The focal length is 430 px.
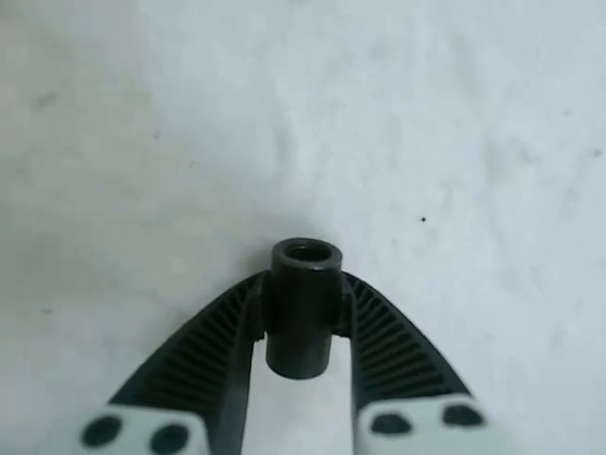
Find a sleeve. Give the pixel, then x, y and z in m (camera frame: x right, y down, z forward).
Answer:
(301,323), at (-0.003, 0.027, 0.118)

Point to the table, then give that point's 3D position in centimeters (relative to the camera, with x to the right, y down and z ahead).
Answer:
[454, 114], at (4.3, -3.5, 13.0)

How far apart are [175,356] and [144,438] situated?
0.023 m

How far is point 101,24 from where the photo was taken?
11.6 cm

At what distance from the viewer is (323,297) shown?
0.380 feet

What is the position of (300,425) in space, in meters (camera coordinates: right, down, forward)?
(-0.004, 0.072, 0.155)

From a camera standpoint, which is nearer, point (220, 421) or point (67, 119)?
point (220, 421)

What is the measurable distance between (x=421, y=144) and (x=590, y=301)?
8.5 centimetres

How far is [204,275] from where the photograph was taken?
0.447 feet

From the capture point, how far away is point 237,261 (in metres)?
0.136

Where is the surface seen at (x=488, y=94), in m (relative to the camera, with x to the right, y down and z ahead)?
(0.053, -0.040, 0.130)

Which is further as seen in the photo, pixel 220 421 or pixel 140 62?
pixel 140 62

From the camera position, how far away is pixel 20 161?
0.123 meters

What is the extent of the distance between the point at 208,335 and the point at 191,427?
29mm

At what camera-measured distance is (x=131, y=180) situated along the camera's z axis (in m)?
0.127

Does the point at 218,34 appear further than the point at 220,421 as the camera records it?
Yes

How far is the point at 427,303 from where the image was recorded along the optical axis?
0.146m

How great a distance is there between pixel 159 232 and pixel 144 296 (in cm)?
2.2

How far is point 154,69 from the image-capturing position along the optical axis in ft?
0.394
